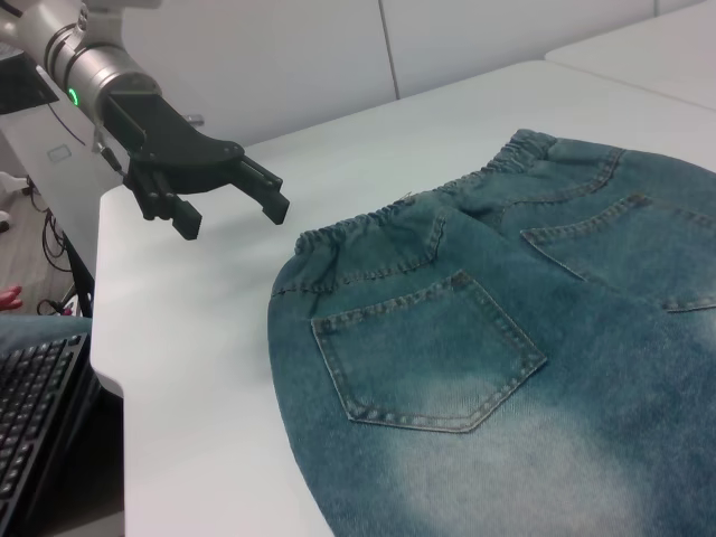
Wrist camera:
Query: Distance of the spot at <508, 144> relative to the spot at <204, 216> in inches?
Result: 12.2
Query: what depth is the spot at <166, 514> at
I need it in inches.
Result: 14.2
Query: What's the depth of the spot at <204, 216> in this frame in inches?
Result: 27.4
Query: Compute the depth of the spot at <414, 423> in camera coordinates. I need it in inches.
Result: 15.1
